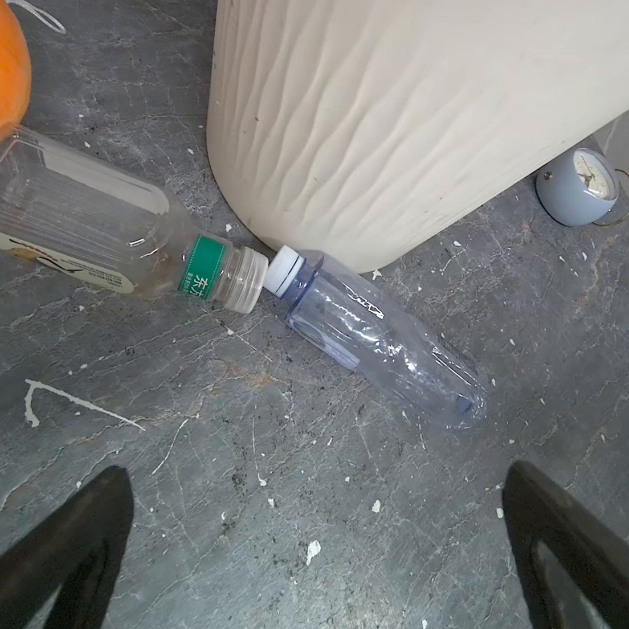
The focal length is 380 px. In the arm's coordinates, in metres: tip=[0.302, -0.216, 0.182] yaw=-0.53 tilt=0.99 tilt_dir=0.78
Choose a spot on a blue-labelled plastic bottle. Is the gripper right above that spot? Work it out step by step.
Blue-labelled plastic bottle: pixel (337, 308)
Going straight down, the gripper lands at: (214, 488)
Gap right in the picture ≈ 0.062 m
Gap up in the picture ≈ 0.100 m
Picture right, in the arm's axes = (cos(yaw), sin(yaw)) = (cos(-0.53), sin(-0.53)) = (0.863, -0.506)
Picture up, in the arm's axes = (-sin(yaw), cos(yaw)) = (0.506, 0.863)
Move = gap right · picture right + gap up · picture up = 0.062 · (0.863, -0.506) + 0.100 · (0.506, 0.863) = (0.104, 0.055) m
New position = tip + move = (0.302, -0.216) + (0.104, 0.055) = (0.406, -0.161) m
Length of the move = √(0.104² + 0.055²) = 0.118 m
Lined up (within 0.02 m)? 0.118 ≥ 0.02, so no
